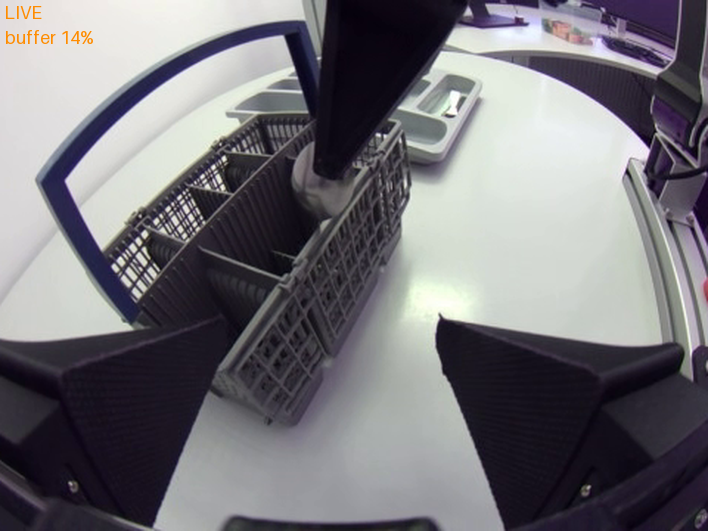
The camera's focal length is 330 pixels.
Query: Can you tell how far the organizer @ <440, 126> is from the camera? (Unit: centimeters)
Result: 40.6 centimetres from the camera.
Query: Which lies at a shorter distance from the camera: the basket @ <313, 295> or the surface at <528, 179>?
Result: The nearer one is the basket @ <313, 295>.
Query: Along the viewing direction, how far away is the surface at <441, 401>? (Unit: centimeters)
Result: Looks like 21.8 centimetres.
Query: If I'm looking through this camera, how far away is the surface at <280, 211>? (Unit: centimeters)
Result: Its depth is about 24.5 centimetres.
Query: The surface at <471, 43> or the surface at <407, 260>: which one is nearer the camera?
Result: The surface at <407, 260> is in front.
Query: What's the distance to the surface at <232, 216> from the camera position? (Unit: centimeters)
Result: About 20.6 centimetres from the camera.
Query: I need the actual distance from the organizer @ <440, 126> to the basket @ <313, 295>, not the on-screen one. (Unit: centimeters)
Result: It's about 33.1 centimetres.
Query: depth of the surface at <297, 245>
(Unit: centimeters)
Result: 27.0 centimetres, roughly.
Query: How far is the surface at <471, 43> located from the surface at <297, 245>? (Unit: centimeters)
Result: Approximately 93.9 centimetres.
